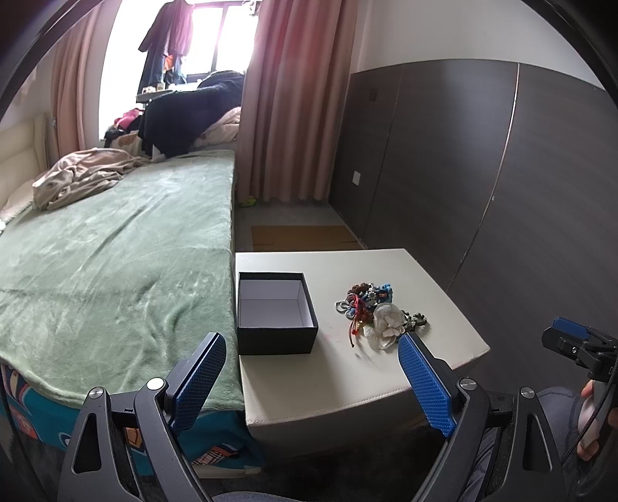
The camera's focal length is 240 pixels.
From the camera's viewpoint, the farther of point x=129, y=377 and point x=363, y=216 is point x=363, y=216.
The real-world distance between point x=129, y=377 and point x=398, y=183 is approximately 128 centimetres.
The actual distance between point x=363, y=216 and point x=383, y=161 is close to 40 centimetres.
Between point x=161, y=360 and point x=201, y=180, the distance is 86 centimetres.
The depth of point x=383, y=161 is 122 centimetres.
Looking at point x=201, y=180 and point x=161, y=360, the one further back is point x=201, y=180.
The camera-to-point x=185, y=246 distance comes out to 49 centimetres.
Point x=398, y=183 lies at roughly 112 centimetres from the camera.
